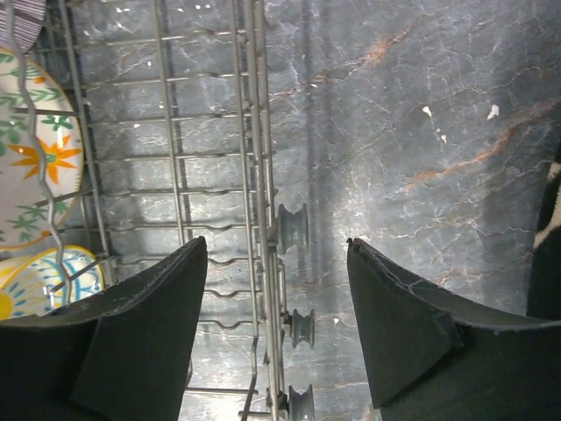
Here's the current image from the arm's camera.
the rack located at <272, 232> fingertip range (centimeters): 4.5
